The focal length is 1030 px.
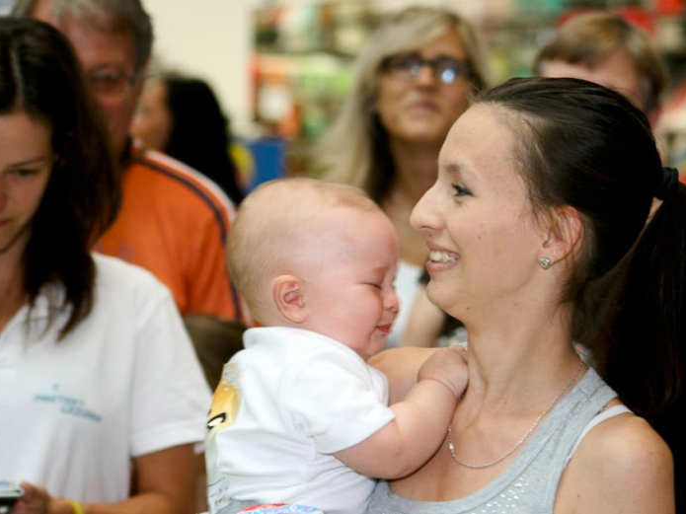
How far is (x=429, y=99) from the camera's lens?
3.35m

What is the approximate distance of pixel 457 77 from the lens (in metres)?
3.41

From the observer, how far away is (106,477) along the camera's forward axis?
2.30 meters

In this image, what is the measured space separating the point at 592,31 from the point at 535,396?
191 centimetres

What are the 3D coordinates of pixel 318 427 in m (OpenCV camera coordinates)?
(-0.04, 0.27, 1.60)

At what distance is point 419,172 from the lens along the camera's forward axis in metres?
3.38

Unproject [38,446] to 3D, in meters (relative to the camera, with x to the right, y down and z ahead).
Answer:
(-0.65, 0.40, 2.18)

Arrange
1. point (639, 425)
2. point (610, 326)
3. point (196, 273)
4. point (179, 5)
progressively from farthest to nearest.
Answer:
1. point (179, 5)
2. point (196, 273)
3. point (610, 326)
4. point (639, 425)

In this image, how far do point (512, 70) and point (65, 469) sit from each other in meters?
4.77

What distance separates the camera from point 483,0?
6.53m

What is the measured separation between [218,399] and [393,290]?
366 mm

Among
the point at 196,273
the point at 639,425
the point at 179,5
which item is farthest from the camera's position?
the point at 179,5

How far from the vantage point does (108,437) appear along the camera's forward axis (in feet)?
7.45

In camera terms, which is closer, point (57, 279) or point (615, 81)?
point (57, 279)

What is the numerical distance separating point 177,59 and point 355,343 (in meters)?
8.67

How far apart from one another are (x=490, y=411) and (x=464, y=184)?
1.27 feet

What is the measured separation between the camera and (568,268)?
165 cm

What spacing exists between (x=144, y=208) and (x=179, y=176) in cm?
16

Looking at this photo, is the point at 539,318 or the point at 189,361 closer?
the point at 539,318

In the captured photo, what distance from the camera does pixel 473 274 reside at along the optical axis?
63.9 inches

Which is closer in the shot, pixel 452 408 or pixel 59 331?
pixel 452 408

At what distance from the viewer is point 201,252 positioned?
9.72ft

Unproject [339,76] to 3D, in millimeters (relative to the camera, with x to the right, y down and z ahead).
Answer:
(-28, -1302, 7391)
